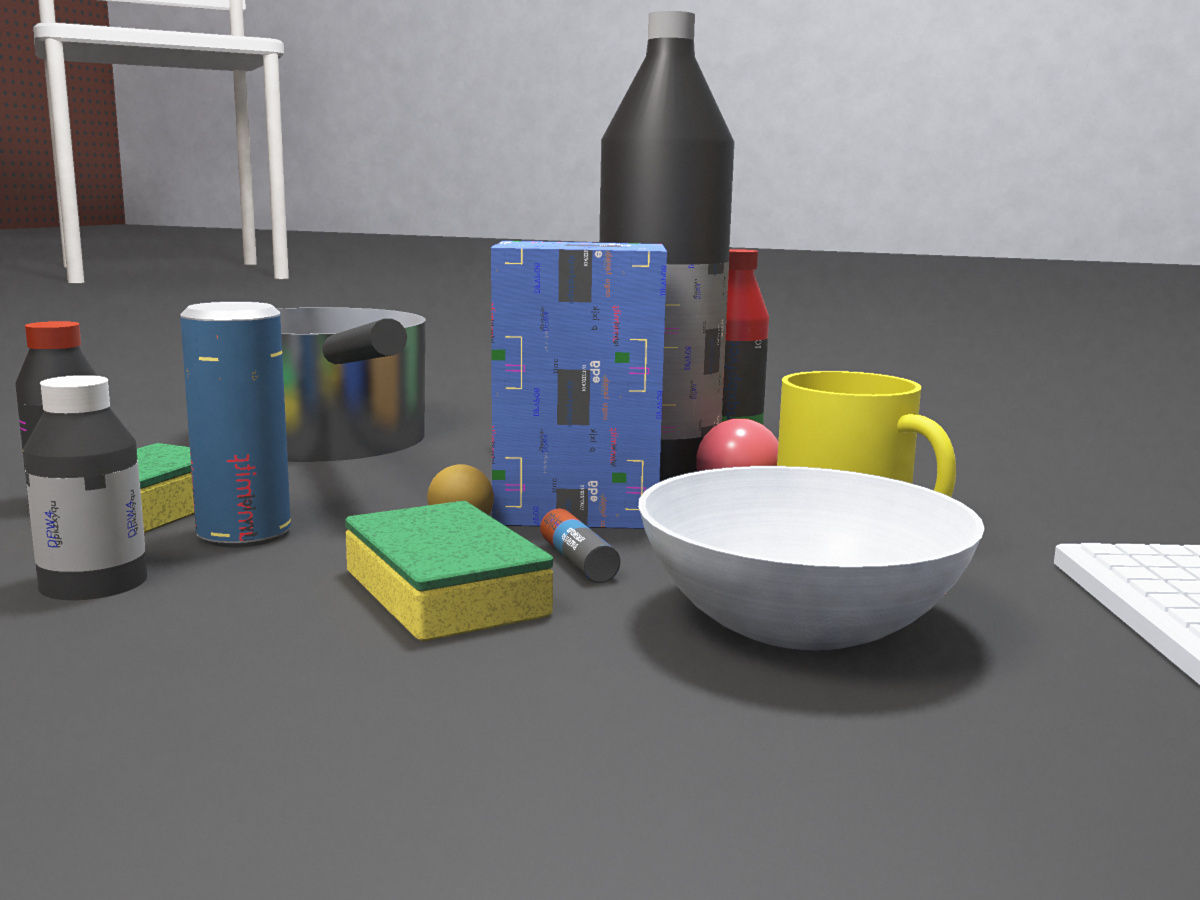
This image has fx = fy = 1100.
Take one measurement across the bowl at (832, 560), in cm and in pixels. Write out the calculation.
True size ≈ 13.4 cm
Edges: (653, 547), (963, 570)
Size in pixels = √((963 - 653)² + (570 - 547)²) = 311 px
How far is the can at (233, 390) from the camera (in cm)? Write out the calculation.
True size ≈ 13.6 cm
Edges: (229, 302), (241, 546)
Size in pixels = √((241 - 229)² + (546 - 302)²) = 244 px
Depth = focal length · true size / size in pixels = 1100 · 13.6 / 244 = 61.3 cm
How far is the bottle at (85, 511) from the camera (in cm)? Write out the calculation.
True size ≈ 11.0 cm
Edges: (72, 376), (94, 598)
Size in pixels = √((94 - 72)² + (598 - 376)²) = 223 px
Depth = focal length · true size / size in pixels = 1100 · 11.0 / 223 = 54.3 cm
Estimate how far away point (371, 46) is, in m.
3.888
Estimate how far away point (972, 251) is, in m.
3.401
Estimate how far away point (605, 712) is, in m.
0.439
